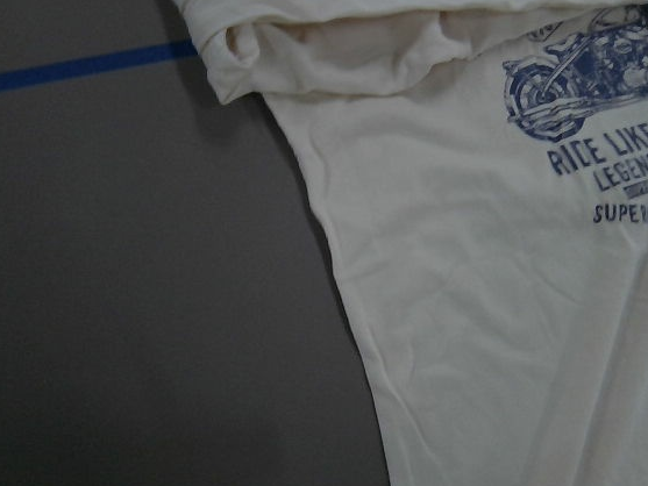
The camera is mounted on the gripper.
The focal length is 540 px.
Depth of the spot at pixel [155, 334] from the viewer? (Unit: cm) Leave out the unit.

24.5

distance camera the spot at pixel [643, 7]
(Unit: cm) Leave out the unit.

33.3

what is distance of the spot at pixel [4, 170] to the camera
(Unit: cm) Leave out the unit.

25.7

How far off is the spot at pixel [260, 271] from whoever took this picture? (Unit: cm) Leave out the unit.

25.8

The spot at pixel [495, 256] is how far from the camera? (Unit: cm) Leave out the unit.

27.0

